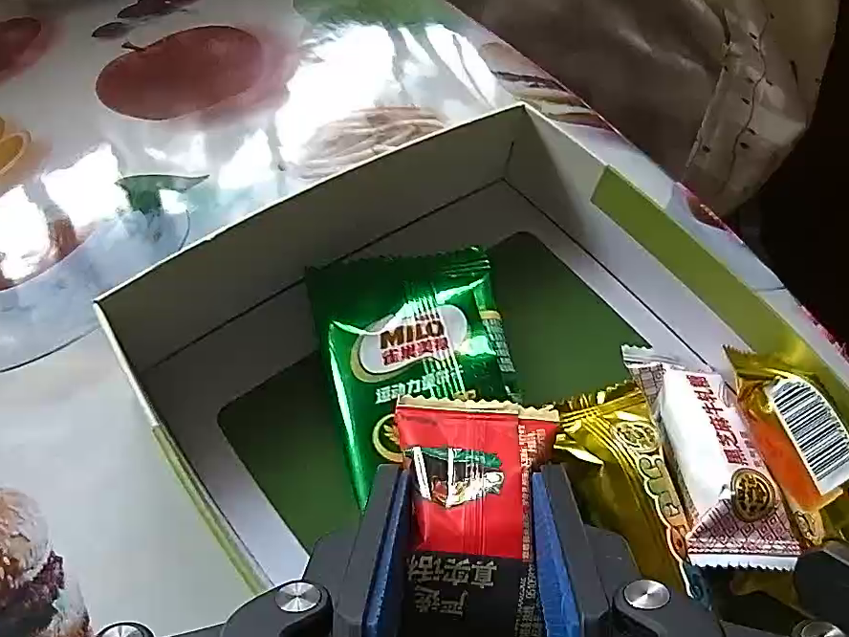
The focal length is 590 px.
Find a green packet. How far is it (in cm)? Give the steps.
Pixel: (407, 326)
Endpoints: (335, 387), (507, 347)
Apparent span = √((507 − 335)² + (387 − 347)²) = 177 px
True span ≈ 4.7 cm
Distance from the camera = focal length × true span ÷ apparent span = 590 × 4.7 ÷ 177 = 15.7 cm
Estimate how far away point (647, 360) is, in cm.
17.1
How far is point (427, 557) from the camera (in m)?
0.109
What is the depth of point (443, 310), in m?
0.161
